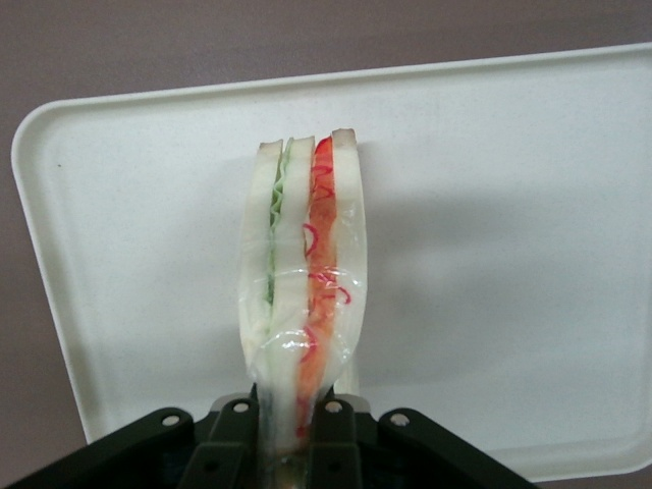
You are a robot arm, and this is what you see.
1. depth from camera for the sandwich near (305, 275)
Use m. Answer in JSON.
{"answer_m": 0.138}
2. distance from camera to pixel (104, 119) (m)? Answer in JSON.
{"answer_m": 0.217}
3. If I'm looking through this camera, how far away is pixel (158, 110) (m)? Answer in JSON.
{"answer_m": 0.217}
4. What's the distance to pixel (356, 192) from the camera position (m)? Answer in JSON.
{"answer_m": 0.158}
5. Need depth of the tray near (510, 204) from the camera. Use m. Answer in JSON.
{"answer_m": 0.233}
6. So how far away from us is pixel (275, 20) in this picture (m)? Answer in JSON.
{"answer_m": 0.209}
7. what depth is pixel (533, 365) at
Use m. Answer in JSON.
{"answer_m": 0.256}
